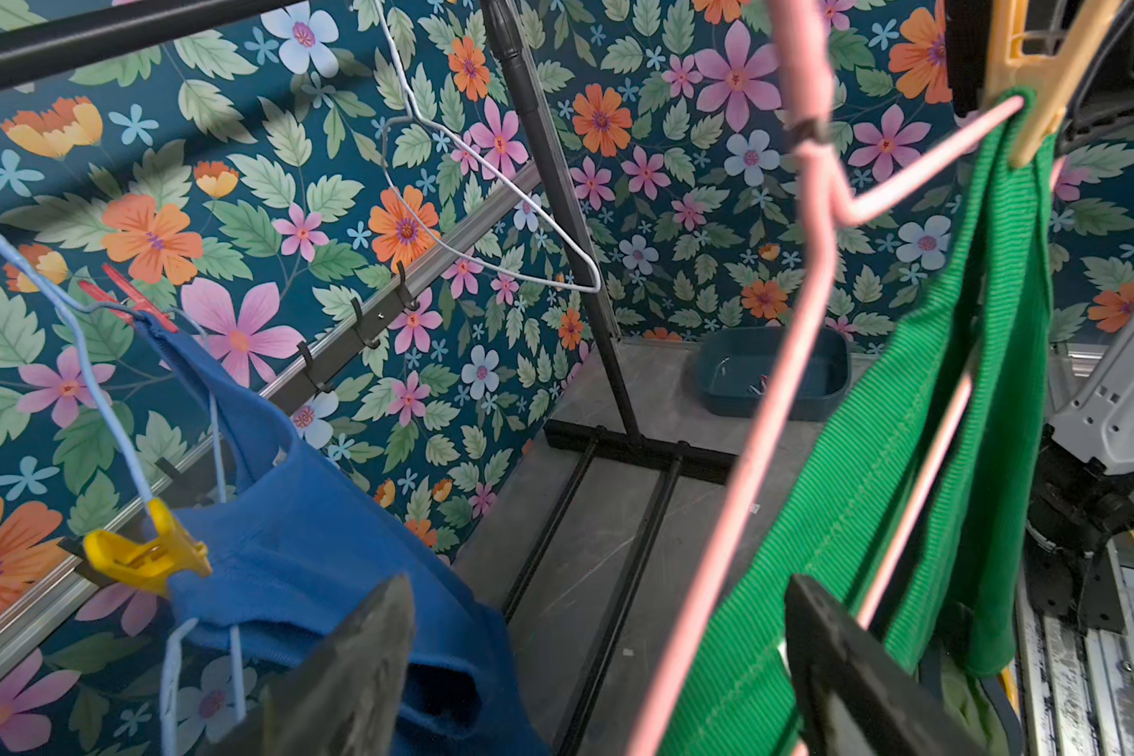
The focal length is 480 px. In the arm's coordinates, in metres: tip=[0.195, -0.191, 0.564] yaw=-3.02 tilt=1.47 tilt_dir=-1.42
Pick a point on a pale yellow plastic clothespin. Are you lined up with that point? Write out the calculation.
Pale yellow plastic clothespin: pixel (1053, 75)
Spot straight below the gripper: below the picture
Offset right in the picture ~ 0.155 m
Offset up in the picture ~ 0.111 m
Picture right, in the arm's axes = (cos(yaw), sin(yaw)) = (cos(-3.02), sin(-3.02)) = (-0.993, -0.121)
Picture up, in the arm's axes = (-sin(yaw), cos(yaw)) = (0.121, -0.993)
Move = offset right * picture right + offset up * picture up = 0.155 * (-0.993, -0.121) + 0.111 * (0.121, -0.993) = (-0.140, -0.129) m
Target = tip + move = (0.195, -0.191) + (-0.140, -0.129) = (0.055, -0.320) m
Length of the move = sqrt((-0.140)**2 + (-0.129)**2) = 0.190 m
Lined up (within 0.02 m)? 0.190 >= 0.02, so no
